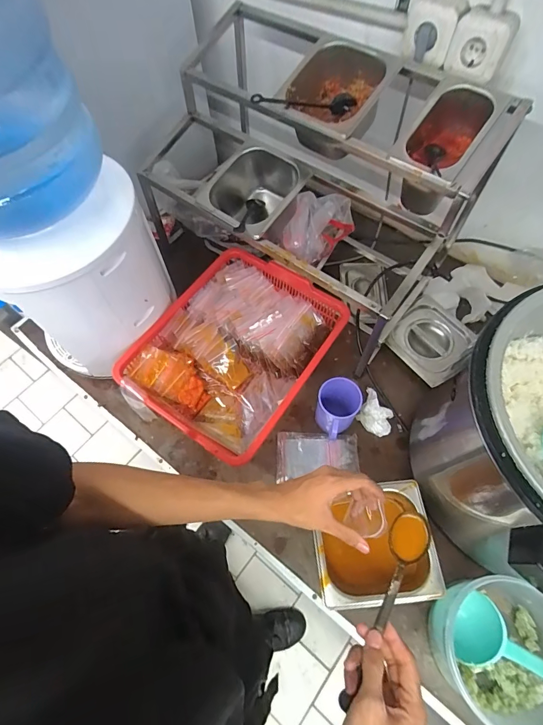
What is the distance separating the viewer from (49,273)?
1.709ft

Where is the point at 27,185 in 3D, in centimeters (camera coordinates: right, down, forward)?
(-28.2, -20.4, 42.8)

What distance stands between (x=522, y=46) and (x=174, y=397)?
2.724 feet

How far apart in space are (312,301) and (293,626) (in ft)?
3.615

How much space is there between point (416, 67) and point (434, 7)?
77mm

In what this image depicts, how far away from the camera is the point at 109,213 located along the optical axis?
565 mm

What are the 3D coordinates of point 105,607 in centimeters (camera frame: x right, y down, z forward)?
(-13.5, 20.0, 30.3)

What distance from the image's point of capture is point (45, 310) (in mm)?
569

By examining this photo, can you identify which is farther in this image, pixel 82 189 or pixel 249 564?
pixel 249 564

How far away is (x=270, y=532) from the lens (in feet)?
2.124

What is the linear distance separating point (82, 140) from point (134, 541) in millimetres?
476

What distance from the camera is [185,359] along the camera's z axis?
2.525 ft

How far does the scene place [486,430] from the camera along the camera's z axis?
0.413 m

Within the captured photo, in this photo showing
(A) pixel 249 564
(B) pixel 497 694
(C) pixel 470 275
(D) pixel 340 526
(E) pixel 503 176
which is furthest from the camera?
(A) pixel 249 564

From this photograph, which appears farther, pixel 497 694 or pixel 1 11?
pixel 497 694

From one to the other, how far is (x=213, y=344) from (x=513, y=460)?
0.544m

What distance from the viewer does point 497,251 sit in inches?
34.36

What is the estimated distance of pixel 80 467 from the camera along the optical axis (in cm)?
42.7

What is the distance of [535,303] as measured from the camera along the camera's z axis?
47.3 centimetres

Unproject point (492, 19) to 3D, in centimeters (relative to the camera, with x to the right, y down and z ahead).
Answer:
(33.2, -51.4, 55.8)

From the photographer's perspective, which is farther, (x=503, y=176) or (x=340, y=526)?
(x=503, y=176)

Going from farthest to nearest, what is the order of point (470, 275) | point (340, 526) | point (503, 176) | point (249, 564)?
1. point (249, 564)
2. point (470, 275)
3. point (503, 176)
4. point (340, 526)

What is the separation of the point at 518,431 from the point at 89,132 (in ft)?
2.355
